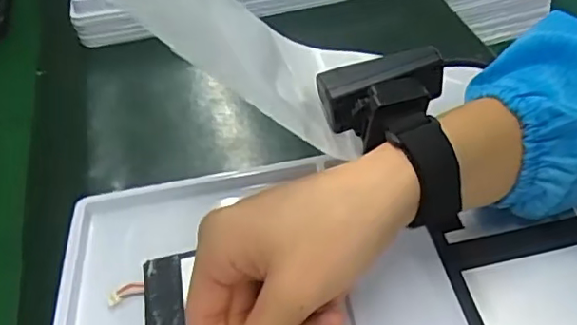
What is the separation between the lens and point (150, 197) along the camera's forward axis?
40.0cm

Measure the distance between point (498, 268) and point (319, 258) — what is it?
123mm

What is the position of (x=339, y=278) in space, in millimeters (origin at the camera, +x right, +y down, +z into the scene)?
(25, 54, 280)

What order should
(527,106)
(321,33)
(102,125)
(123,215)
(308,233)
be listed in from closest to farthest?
(308,233)
(527,106)
(123,215)
(102,125)
(321,33)

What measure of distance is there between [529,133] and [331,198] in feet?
0.387

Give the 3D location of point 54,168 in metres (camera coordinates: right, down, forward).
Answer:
(-0.183, 0.004, 0.486)

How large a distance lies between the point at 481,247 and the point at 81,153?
319 millimetres

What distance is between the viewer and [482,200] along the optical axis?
32.4cm

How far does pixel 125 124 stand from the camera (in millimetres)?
487

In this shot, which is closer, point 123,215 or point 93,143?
point 123,215

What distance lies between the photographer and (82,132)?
1.582 ft

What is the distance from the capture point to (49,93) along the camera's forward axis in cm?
46.4

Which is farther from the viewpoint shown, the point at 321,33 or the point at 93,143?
the point at 321,33

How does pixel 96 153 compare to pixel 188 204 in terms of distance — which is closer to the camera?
pixel 188 204

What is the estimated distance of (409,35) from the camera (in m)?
0.641

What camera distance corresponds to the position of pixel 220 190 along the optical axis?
406 mm

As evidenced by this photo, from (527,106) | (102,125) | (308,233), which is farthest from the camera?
(102,125)

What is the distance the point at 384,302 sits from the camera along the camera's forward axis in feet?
1.050

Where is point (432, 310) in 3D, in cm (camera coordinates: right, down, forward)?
(7.8, 7.9, 31.8)

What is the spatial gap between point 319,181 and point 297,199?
0.050 feet

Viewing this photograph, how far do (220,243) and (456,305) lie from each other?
13.4cm

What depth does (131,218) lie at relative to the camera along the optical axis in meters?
0.404

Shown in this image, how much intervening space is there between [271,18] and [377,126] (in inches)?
12.11
